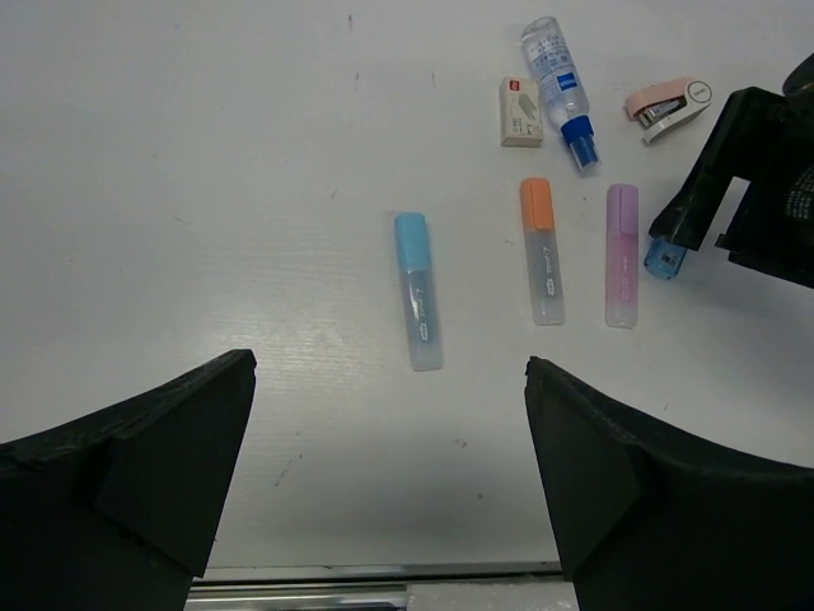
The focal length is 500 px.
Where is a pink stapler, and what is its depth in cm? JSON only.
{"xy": [663, 107], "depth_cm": 41.3}
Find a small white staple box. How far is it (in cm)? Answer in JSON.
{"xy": [522, 115], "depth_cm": 40.3}
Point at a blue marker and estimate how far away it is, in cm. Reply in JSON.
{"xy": [411, 225], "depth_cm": 37.5}
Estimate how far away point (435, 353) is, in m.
0.370
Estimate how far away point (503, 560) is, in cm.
35.5
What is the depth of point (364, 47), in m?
0.416
